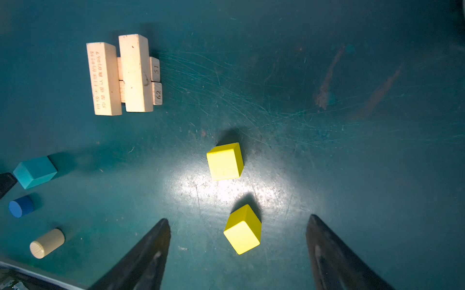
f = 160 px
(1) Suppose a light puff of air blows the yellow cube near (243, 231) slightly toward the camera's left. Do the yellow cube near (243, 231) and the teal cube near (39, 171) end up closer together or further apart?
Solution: Closer together
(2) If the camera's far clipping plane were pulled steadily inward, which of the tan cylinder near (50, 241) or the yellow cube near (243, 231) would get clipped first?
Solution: The tan cylinder
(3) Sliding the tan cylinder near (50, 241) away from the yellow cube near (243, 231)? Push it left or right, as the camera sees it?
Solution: Left
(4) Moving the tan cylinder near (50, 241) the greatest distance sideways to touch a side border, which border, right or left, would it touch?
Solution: Right
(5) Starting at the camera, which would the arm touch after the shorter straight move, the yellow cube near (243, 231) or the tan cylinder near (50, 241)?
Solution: The yellow cube
